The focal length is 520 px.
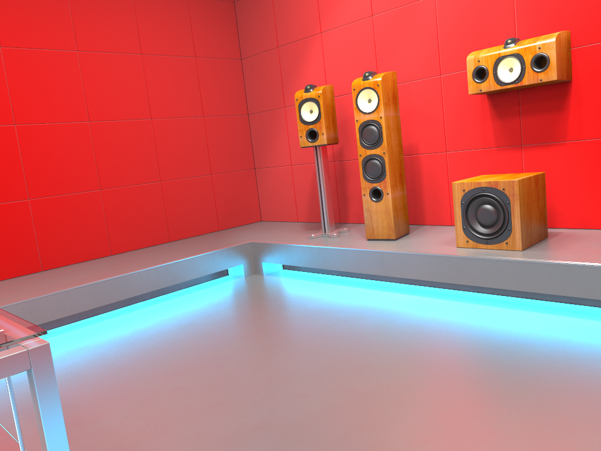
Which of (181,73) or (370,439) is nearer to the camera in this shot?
(370,439)

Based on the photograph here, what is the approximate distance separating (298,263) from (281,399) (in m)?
1.70

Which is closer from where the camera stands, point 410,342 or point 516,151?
point 410,342

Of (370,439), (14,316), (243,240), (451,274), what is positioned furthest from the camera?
(243,240)

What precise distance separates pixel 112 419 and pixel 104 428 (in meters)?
0.06

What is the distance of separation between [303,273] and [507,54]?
1911mm

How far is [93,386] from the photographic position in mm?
2171

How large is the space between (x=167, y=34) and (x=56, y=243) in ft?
6.18

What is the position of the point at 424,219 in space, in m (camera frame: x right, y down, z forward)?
(0.88, -0.04, 3.68)

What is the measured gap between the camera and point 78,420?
1.88 meters

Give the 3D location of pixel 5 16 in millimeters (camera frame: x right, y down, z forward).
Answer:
(-1926, -1362, 3399)

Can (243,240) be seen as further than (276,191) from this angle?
No

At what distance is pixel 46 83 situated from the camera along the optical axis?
3580 mm

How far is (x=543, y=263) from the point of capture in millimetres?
2360

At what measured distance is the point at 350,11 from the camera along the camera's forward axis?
3815 mm

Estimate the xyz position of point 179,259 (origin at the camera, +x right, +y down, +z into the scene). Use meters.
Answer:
(-0.80, 0.23, 3.43)

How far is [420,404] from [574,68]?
2138 mm

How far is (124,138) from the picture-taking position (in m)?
3.99

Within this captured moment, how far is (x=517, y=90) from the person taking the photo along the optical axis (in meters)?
3.07

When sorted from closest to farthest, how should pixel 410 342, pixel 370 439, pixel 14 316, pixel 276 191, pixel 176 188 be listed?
pixel 14 316
pixel 370 439
pixel 410 342
pixel 176 188
pixel 276 191

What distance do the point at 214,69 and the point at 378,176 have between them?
2099mm

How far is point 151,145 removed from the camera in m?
4.15

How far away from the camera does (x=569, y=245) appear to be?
8.59ft
